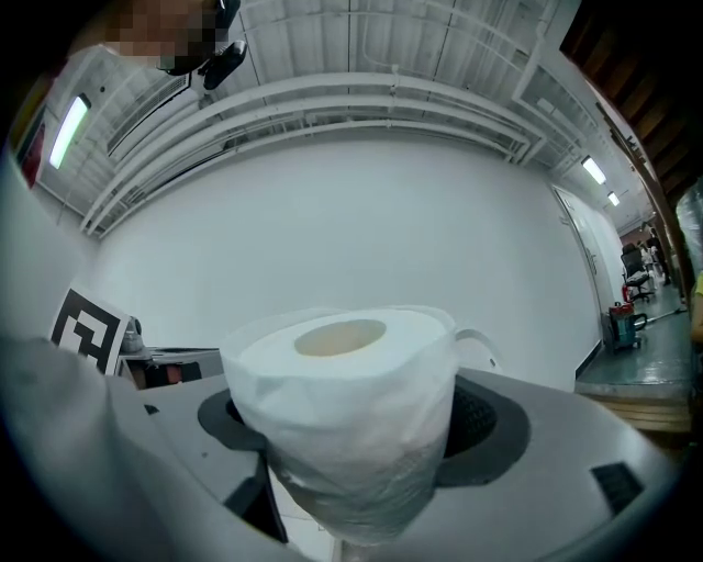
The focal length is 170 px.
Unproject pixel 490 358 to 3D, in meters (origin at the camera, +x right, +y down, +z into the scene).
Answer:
(0.696, 0.390, 0.675)

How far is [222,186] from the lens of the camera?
3.425 feet

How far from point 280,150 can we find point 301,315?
139.9cm

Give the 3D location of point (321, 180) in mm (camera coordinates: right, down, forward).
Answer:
(-235, -707, 1030)

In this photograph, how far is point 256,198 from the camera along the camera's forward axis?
3.252 feet

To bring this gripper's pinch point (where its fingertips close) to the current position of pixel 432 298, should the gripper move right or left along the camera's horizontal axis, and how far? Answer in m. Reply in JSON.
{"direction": "right", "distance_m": 0.404}

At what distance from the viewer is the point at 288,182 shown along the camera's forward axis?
3.371ft

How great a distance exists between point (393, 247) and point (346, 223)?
304 millimetres

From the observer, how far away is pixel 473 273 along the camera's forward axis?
85.9 cm

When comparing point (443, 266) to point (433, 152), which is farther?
point (433, 152)

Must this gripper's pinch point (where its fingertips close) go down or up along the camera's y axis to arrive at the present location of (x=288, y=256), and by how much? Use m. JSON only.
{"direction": "up", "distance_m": 0.198}

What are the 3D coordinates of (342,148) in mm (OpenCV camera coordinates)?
(-107, -1091, 1135)

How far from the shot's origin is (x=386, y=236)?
0.909 m

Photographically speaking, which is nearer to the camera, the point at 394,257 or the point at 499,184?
the point at 394,257

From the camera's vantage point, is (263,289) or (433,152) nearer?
(263,289)

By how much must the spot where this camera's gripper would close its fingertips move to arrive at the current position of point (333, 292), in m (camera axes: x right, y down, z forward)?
(-0.100, -0.005, 0.700)

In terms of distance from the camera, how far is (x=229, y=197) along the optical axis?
1.006m

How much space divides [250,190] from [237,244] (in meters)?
0.461

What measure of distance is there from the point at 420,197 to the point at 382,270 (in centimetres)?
61.1

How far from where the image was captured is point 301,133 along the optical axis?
1028 mm

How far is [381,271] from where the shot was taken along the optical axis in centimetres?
84.7

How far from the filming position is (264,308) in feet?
2.571

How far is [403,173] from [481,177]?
780mm

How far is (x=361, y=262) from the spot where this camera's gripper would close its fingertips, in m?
0.770

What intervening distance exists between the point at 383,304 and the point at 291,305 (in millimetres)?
454
